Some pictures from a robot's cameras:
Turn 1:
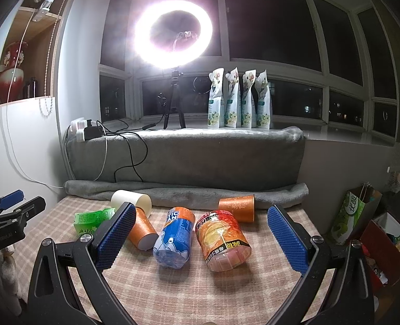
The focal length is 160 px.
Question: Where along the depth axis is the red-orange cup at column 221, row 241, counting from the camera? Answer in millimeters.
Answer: 229mm

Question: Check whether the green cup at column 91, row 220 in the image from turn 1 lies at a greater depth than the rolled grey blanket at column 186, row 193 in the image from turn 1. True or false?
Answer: false

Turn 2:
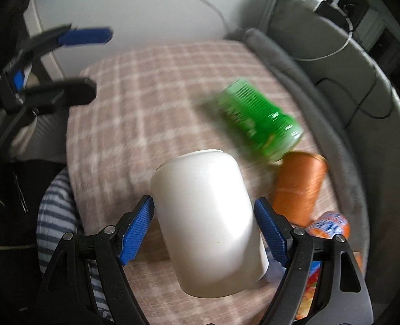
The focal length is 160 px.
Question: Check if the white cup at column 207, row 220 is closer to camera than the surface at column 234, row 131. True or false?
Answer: true

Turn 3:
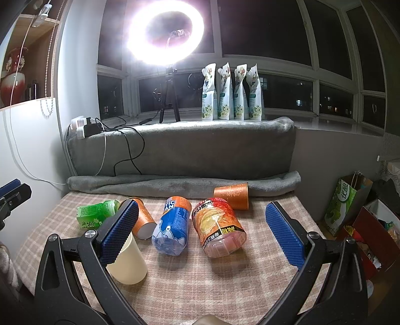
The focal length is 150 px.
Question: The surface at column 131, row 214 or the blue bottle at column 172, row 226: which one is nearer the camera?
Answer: the surface at column 131, row 214

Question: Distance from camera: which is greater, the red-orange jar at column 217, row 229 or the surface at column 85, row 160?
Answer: the surface at column 85, row 160

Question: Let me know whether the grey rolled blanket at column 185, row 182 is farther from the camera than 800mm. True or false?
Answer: false

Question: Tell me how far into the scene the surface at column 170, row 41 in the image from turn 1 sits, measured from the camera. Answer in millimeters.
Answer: 432mm

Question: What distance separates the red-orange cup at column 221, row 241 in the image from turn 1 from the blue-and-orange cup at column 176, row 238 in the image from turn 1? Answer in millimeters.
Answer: 79mm

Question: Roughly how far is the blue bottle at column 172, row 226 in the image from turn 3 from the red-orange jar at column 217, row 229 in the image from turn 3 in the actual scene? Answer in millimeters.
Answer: 81mm

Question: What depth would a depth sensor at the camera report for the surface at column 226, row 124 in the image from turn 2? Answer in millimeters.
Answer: 234mm

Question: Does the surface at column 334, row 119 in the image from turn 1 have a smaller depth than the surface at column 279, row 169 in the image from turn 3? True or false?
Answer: false

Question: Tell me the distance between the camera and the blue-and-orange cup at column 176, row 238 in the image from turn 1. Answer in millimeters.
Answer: 254mm

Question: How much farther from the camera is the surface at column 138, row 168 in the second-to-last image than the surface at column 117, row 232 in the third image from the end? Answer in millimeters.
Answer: 112mm

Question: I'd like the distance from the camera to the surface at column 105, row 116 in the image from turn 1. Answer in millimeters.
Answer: 860mm

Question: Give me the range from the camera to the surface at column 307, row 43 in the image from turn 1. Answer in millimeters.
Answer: 849mm

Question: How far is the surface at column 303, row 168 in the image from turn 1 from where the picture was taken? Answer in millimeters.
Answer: 423mm

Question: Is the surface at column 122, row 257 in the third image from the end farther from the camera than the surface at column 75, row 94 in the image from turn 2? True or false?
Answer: true

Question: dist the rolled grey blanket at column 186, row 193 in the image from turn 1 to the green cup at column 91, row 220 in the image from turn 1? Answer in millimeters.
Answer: 258mm

